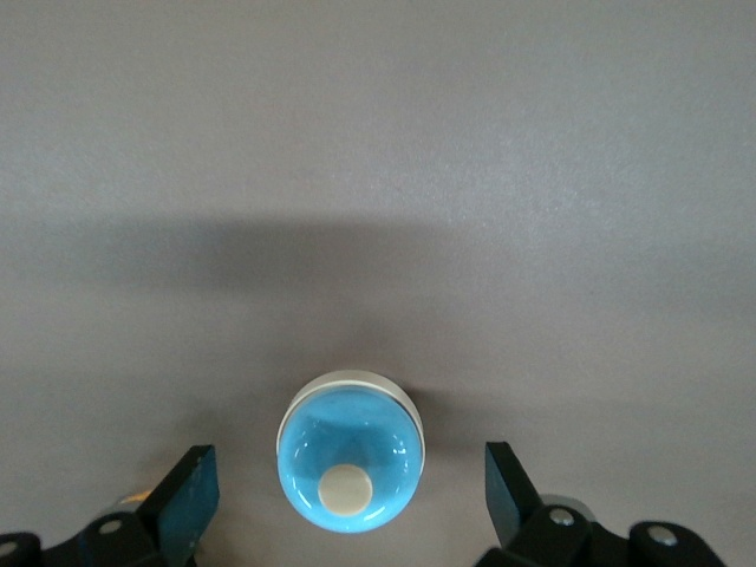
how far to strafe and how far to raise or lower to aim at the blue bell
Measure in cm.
0.0 centimeters to the right, 0.3 centimeters down.
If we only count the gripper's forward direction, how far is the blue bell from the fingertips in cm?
0.5 centimeters.
